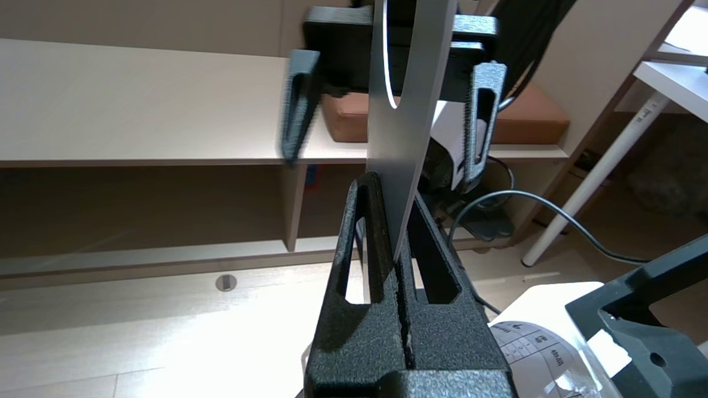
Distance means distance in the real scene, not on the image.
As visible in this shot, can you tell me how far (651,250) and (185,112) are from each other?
1.745 metres

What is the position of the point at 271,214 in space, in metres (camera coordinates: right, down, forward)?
(-0.262, 0.049, 1.230)

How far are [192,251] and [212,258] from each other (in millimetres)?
59

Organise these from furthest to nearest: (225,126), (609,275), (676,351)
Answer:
(609,275)
(225,126)
(676,351)

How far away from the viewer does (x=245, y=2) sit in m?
1.060

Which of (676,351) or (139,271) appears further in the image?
(139,271)

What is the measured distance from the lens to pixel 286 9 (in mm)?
1103

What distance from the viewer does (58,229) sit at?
1005mm

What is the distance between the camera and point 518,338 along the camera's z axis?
10.45 inches

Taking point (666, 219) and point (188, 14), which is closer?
point (188, 14)

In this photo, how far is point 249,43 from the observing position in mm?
1143

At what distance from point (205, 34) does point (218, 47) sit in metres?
0.050

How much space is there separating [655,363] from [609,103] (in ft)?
3.170

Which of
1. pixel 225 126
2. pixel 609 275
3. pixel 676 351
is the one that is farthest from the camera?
pixel 609 275

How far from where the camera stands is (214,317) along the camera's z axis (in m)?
1.017

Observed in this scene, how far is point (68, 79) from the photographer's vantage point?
907mm

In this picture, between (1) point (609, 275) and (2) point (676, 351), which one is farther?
(1) point (609, 275)

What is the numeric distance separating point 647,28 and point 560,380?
96.6 cm

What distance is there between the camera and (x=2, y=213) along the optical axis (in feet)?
3.265

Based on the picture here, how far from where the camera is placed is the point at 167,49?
42.73 inches

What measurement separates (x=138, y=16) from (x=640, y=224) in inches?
78.13

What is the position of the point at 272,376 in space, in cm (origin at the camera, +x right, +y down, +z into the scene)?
(-20.2, 44.1, 95.2)

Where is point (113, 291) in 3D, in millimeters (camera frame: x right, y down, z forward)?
(-634, 245, 1002)
